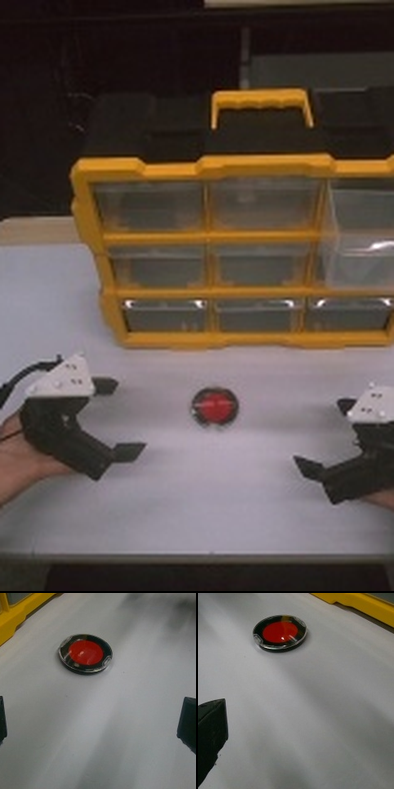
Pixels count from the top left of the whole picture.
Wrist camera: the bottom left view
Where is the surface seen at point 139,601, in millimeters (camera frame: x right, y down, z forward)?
(68, -151, 308)

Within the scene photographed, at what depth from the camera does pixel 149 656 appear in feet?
0.752

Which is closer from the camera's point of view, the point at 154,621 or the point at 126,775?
the point at 126,775

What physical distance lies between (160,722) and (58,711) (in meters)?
0.097

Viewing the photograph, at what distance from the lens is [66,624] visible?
0.242 m

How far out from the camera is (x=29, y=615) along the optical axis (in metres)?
0.242

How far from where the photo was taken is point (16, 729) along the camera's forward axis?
0.144 m

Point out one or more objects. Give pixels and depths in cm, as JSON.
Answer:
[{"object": "disc", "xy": [85, 653], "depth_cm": 20.1}]

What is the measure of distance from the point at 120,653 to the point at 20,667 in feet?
0.393

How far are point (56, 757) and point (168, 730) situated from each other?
0.104 meters

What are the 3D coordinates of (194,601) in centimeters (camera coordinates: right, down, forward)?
(16.9, -15.8, 33.5)

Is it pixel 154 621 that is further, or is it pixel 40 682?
pixel 154 621

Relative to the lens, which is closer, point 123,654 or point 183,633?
point 123,654

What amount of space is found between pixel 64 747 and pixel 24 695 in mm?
65

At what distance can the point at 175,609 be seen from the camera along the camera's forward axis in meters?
0.308

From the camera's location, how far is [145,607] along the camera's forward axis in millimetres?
300

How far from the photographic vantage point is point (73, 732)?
0.153 m

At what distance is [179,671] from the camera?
0.221 metres
